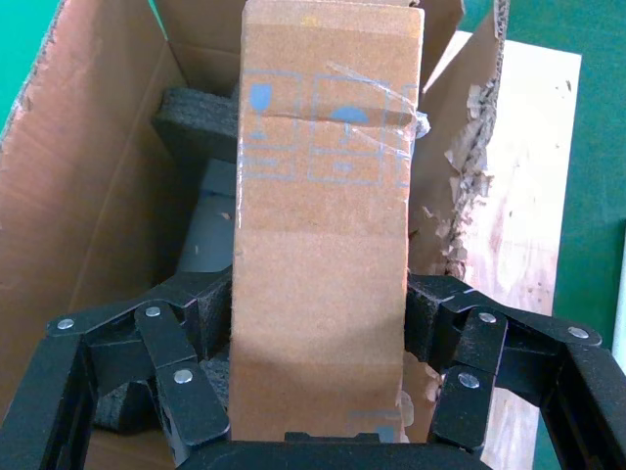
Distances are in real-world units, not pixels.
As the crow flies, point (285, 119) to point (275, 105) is 5 mm.
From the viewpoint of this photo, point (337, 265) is 121 mm away.
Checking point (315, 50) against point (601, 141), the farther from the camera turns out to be point (601, 141).
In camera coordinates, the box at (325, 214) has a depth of 121 mm.
